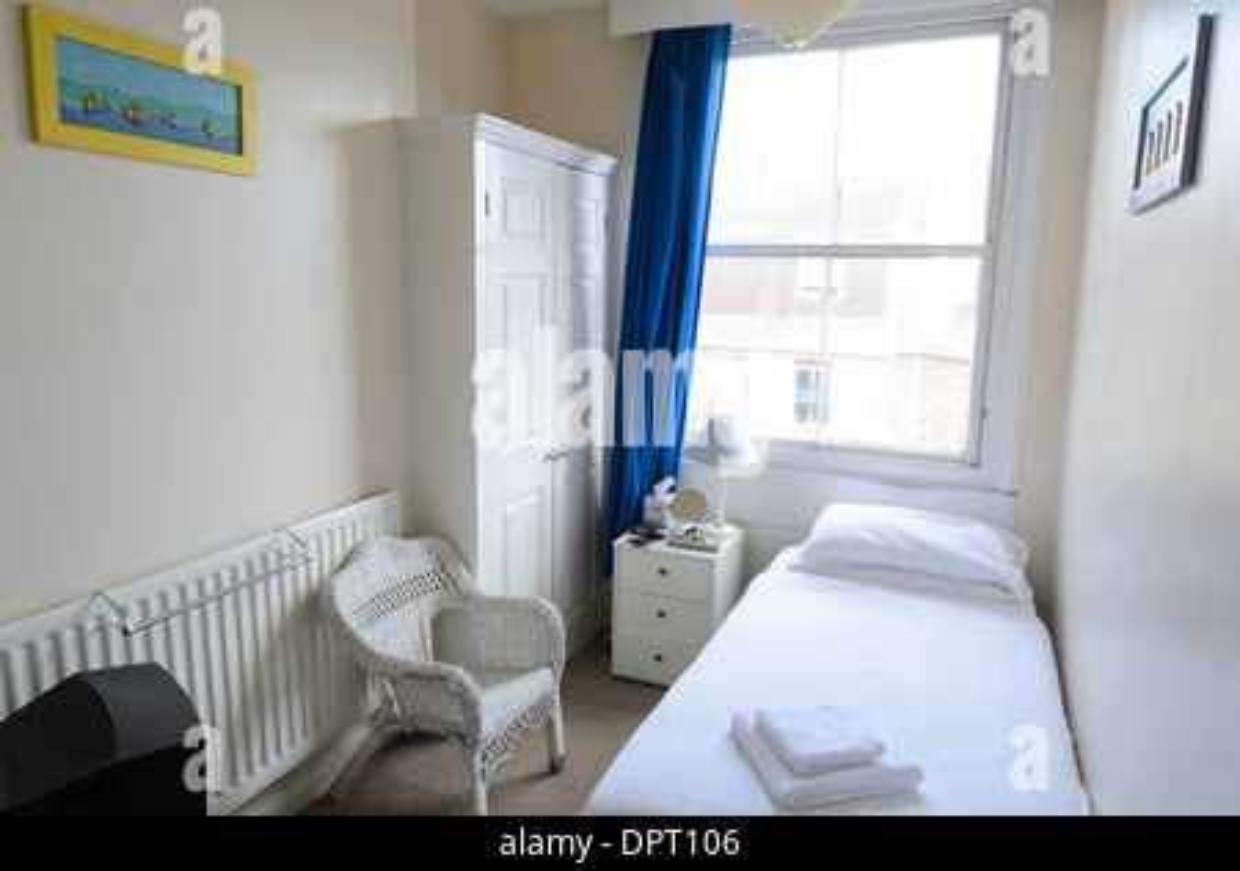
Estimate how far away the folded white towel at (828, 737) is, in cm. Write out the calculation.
Edge pixels: (768, 744), (878, 738)
Physical size ≈ 23.1 cm
Apparent size = √((878 − 768)² + (744 − 738)²) = 110 px
Focal length ≈ 810 px
Depth = focal length × physical size ÷ apparent size = 810 × 23.1 ÷ 110 = 170.1 cm
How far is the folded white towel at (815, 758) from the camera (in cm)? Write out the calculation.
Edge pixels: (751, 769), (913, 760)
Physical size ≈ 32.5 cm
Apparent size = √((913 − 751)² + (769 − 760)²) = 162 px
Depth = focal length × physical size ÷ apparent size = 810 × 32.5 ÷ 162 = 162.5 cm
